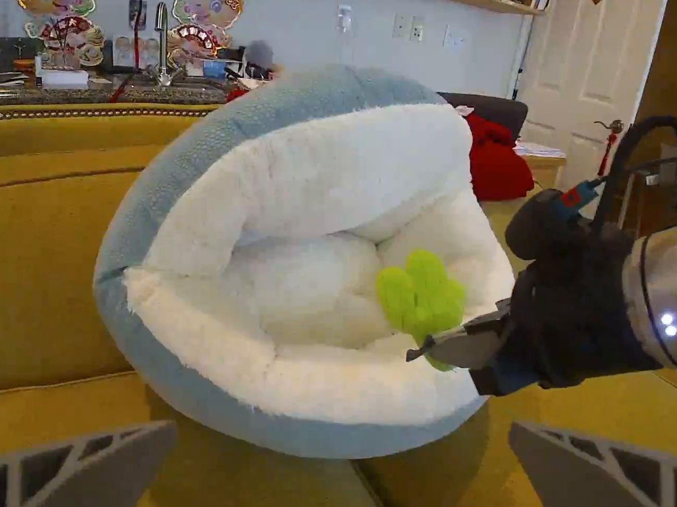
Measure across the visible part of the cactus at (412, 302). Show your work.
Physical span ~ 6.4 cm
Endpoints: (386, 318), (453, 278)
Apparent span = sqrt((453 - 386)**2 + (318 - 278)**2) = 78 px
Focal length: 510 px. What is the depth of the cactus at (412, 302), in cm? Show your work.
Distance = focal length * physical span / apparent span = 510 * 6.4 / 78 = 41.8 cm
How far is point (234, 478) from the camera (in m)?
0.468
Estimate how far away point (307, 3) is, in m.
2.069
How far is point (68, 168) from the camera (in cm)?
63.3
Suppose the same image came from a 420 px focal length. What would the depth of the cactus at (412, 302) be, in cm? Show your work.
Distance = focal length * physical span / apparent span = 420 * 6.4 / 78 = 34.5 cm
